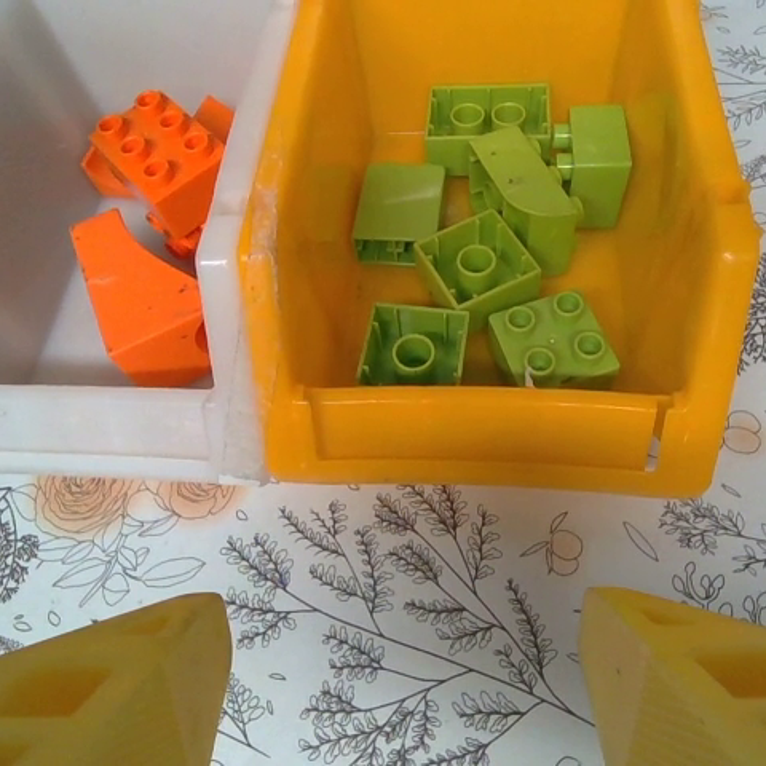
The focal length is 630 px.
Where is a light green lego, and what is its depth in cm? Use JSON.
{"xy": [415, 343], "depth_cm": 19.6}
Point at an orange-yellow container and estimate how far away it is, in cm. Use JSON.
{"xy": [667, 280], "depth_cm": 16.8}
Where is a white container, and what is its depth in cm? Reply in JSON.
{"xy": [29, 363], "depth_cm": 23.7}
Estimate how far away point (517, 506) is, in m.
0.194
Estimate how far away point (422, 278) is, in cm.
21.9
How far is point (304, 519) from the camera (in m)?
0.200
